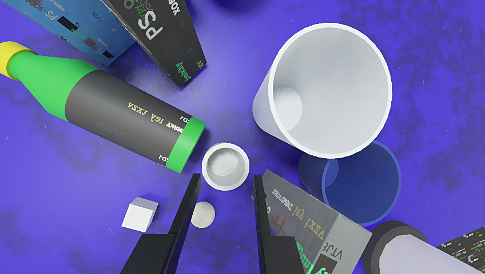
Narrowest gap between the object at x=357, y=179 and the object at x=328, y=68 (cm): 0.9 centimetres
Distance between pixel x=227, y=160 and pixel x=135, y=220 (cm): 11.1 centimetres
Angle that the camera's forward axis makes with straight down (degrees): 10 degrees
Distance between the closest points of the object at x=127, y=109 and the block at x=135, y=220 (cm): 4.7 centimetres
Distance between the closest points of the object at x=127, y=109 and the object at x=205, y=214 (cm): 4.1 centimetres
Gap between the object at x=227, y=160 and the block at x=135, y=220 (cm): 6.3 centimetres
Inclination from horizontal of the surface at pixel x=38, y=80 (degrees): 25 degrees
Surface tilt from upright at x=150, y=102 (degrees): 40 degrees
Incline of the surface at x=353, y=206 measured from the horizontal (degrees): 81 degrees
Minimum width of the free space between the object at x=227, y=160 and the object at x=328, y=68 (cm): 3.1 centimetres
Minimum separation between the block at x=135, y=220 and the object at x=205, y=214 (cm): 3.6 centimetres
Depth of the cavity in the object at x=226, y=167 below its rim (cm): 4.1 centimetres
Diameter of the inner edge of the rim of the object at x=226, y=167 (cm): 3.8 centimetres
